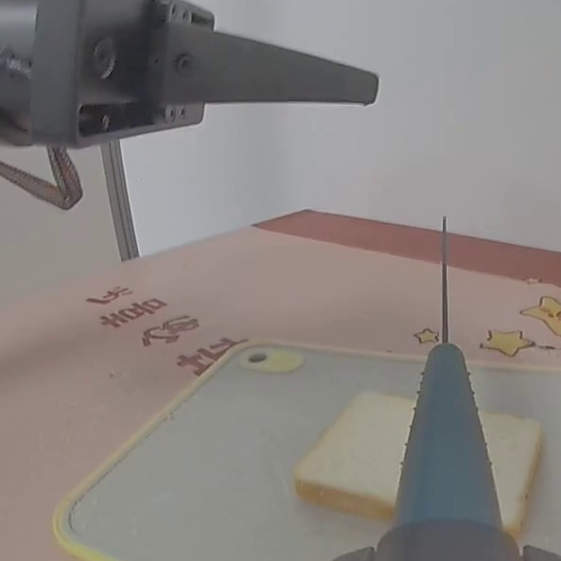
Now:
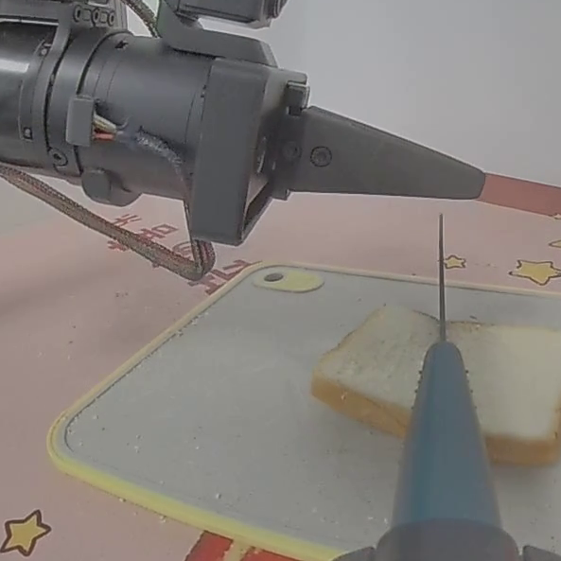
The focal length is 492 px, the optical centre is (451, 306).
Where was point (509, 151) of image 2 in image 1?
[484, 214]
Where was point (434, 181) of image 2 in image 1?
moved
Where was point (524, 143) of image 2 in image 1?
[498, 206]
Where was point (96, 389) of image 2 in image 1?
[94, 473]
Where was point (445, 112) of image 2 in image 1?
[421, 176]
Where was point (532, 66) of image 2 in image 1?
[502, 132]
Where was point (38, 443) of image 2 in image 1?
[44, 525]
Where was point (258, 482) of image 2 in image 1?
out of view
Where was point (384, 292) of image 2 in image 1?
[360, 371]
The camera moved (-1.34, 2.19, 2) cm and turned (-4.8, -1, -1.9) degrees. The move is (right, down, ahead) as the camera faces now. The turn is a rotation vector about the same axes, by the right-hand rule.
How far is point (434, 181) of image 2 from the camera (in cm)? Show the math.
Same point in image 1: it moved, so can't triangulate
Estimated depth ≈ 17.1 cm
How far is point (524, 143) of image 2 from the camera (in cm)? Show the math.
Same point in image 1: (498, 206)
Lens distortion: too large to triangulate
Estimated depth ≈ 54.8 cm
